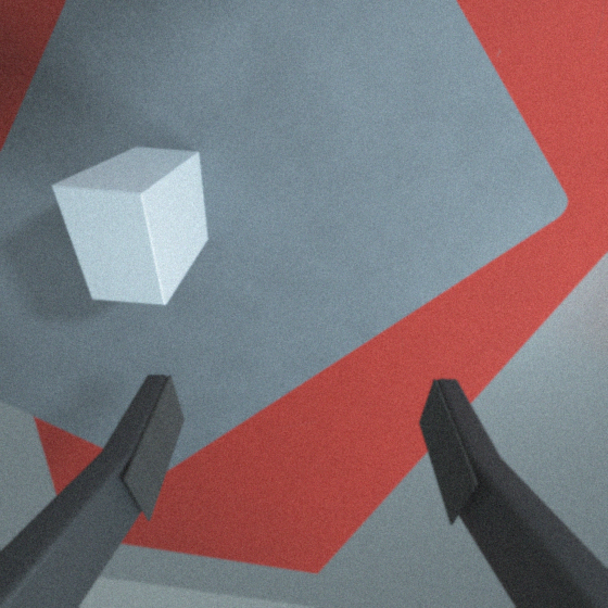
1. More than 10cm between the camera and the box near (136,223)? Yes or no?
Yes.
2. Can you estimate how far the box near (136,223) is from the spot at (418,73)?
Around 19.0cm.
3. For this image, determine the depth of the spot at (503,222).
Around 26.3cm.
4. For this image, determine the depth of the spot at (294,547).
Around 64.1cm.
